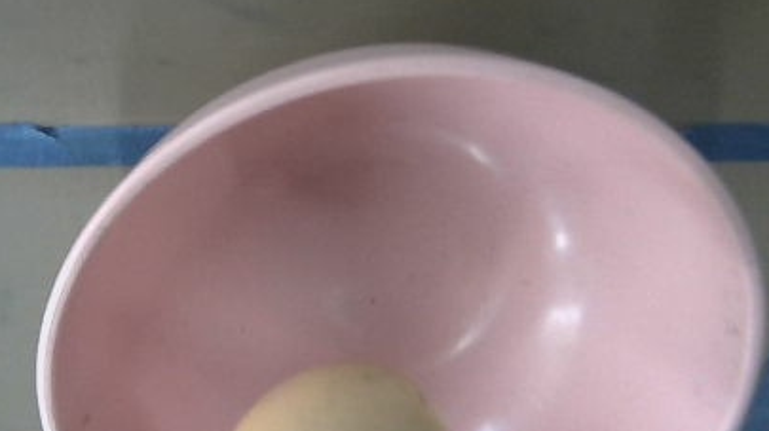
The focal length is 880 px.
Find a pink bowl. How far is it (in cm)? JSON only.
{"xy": [466, 221], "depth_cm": 19.9}
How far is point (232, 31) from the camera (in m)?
0.18
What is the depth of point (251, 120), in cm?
17.7
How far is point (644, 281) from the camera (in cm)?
17.9
